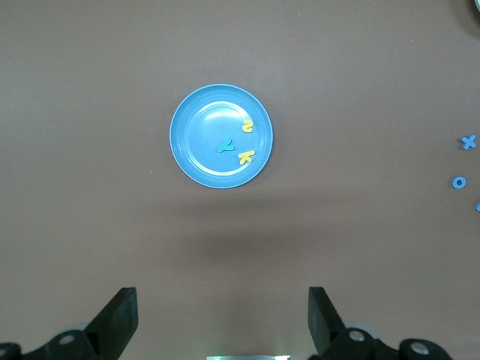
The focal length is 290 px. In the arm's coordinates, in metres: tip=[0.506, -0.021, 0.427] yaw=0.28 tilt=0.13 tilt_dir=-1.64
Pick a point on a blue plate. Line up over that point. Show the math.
Blue plate: pixel (202, 150)
Spot straight below the gripper: (246, 169)
Gap right in the image ≈ -0.086 m
Gap up in the image ≈ 0.039 m
Image right, in the arm's axes = (cos(yaw), sin(yaw)) = (cos(0.28), sin(0.28)) = (0.961, 0.276)
Image up, in the arm's axes = (-sin(yaw), cos(yaw)) = (-0.276, 0.961)
Move = gap right × image right + gap up × image up = -0.086 × (0.961, 0.276) + 0.039 × (-0.276, 0.961) = (-0.093, 0.014) m
Target = tip + move = (0.506, -0.021) + (-0.093, 0.014) = (0.413, -0.007) m
Length of the move = √((-0.093)² + 0.014²) = 0.094 m
Lined up already (within 0.02 m)? 0.094 ≥ 0.02, so no
